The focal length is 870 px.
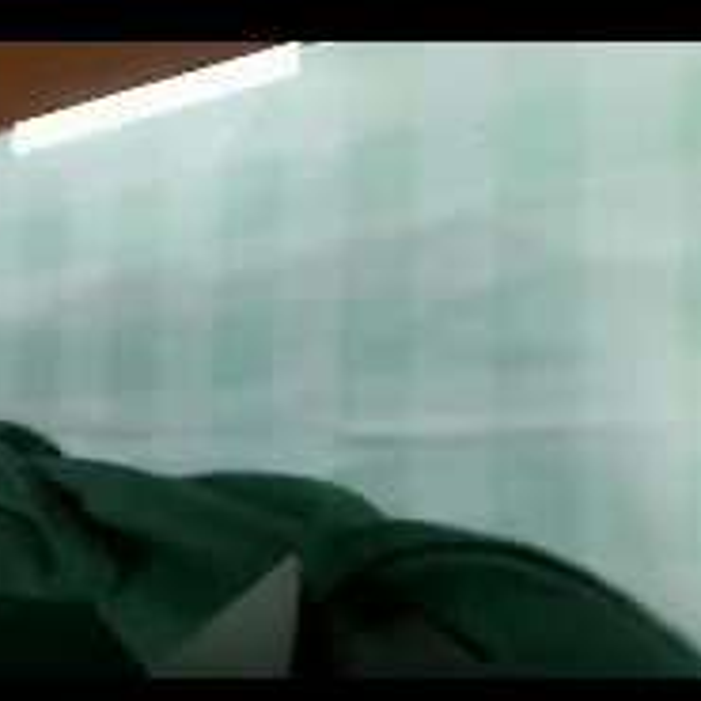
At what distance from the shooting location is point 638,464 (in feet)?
1.163

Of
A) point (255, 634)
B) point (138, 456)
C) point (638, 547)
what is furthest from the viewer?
point (138, 456)

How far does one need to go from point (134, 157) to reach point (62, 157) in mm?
61

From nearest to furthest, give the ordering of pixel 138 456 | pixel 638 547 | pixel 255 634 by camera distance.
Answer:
pixel 255 634 < pixel 638 547 < pixel 138 456

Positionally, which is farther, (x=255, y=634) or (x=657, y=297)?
(x=657, y=297)

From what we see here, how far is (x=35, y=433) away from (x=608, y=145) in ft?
1.163

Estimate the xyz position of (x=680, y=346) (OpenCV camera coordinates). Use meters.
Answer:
(0.131, -0.001, 0.354)

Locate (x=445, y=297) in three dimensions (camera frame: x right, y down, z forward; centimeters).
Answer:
(4.4, -2.4, 40.7)

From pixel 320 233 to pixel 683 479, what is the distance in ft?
0.686

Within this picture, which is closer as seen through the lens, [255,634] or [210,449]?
[255,634]

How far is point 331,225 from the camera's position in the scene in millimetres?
444

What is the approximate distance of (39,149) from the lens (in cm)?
55.7

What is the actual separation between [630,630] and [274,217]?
263mm

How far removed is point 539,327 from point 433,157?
0.100 meters

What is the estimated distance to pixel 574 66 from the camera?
1.301 feet

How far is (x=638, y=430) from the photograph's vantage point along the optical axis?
35.7 cm

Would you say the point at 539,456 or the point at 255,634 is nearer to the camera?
the point at 255,634

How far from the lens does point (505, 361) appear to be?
1.273 feet

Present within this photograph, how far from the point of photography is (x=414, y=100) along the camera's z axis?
43.3 centimetres

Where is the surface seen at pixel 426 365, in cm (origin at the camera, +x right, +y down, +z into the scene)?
(3.5, 0.7, 40.6)

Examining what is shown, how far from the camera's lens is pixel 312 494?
417 mm

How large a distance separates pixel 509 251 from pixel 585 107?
0.069 metres

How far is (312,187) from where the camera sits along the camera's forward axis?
45.3cm
